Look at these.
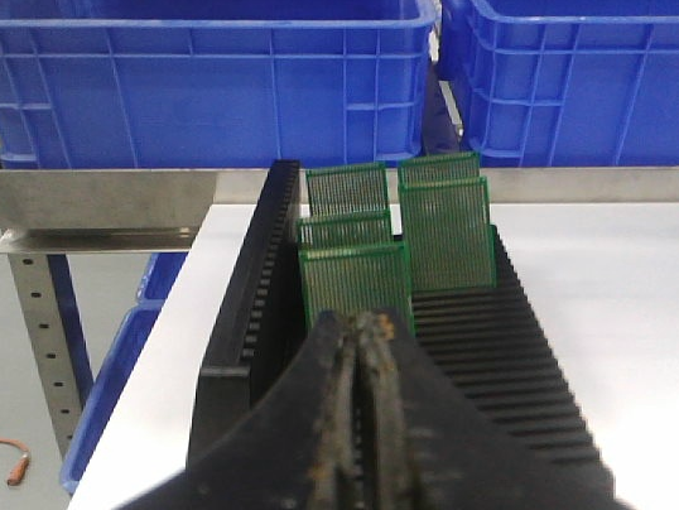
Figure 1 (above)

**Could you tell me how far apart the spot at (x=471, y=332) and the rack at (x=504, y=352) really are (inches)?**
1.0 inches.

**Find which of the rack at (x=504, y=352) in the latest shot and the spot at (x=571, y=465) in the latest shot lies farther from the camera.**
The rack at (x=504, y=352) in the latest shot.

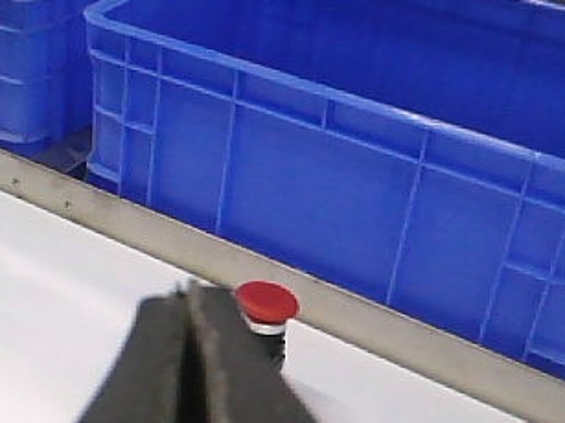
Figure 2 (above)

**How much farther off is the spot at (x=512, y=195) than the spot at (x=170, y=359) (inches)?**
19.4 inches.

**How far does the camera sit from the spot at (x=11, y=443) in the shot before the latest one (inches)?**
53.8 inches.

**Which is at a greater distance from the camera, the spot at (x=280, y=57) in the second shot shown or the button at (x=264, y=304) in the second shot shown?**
The spot at (x=280, y=57) in the second shot shown.

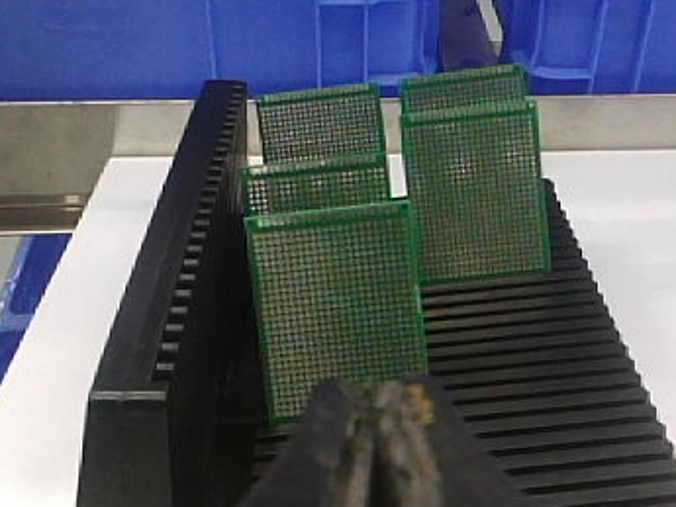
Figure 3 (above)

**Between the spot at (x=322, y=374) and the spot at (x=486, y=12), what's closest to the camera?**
The spot at (x=322, y=374).

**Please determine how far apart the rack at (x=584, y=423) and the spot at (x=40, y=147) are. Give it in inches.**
16.0 inches.

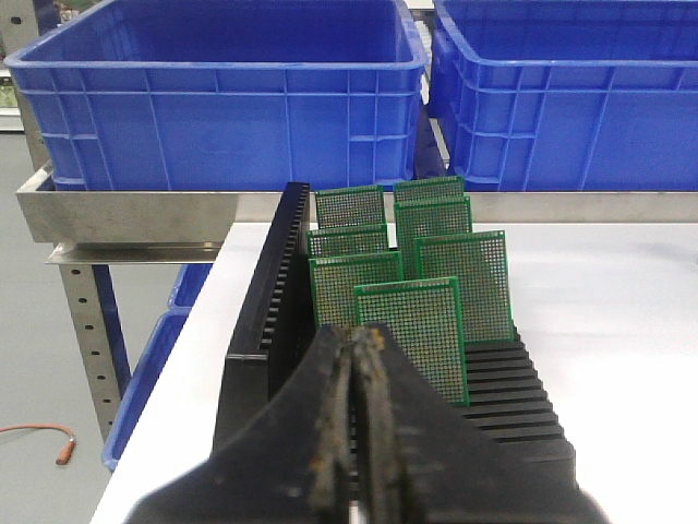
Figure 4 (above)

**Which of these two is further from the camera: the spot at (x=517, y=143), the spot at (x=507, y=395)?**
The spot at (x=517, y=143).

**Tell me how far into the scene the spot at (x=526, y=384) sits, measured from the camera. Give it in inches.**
12.8 inches.

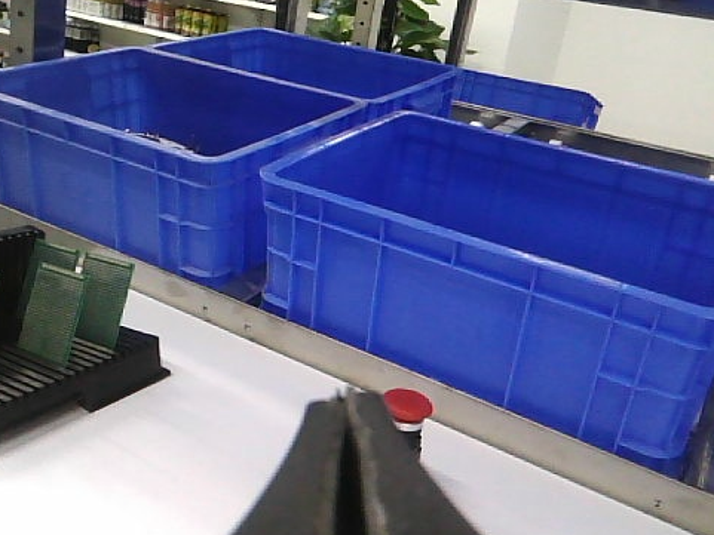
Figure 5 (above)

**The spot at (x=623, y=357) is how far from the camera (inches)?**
22.9 inches.

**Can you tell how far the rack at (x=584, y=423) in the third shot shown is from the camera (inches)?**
13.1 inches.

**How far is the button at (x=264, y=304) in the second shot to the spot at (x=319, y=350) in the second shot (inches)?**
4.9 inches.

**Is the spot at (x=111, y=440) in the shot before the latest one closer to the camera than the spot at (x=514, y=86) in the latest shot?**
Yes.

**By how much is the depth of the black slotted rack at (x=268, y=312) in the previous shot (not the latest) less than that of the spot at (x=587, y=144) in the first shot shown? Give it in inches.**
11.8 inches.

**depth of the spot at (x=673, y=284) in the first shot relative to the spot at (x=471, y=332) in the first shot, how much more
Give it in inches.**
4.1 inches.

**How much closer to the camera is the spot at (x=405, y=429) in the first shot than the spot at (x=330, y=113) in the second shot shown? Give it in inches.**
21.3 inches.

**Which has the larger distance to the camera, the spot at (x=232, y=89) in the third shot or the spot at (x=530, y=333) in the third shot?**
The spot at (x=232, y=89) in the third shot.

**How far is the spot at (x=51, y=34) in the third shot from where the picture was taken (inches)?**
22.7 inches.

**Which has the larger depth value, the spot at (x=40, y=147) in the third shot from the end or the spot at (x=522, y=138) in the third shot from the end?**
The spot at (x=40, y=147) in the third shot from the end.

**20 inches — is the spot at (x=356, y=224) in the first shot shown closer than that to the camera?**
Yes.

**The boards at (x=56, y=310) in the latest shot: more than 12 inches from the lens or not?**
Yes.

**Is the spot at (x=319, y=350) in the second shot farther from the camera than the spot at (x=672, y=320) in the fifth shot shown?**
Yes.

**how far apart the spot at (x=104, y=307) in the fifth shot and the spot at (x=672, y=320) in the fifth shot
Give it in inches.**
18.0 inches.

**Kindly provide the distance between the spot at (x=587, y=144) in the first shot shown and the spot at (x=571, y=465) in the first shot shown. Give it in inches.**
15.3 inches.

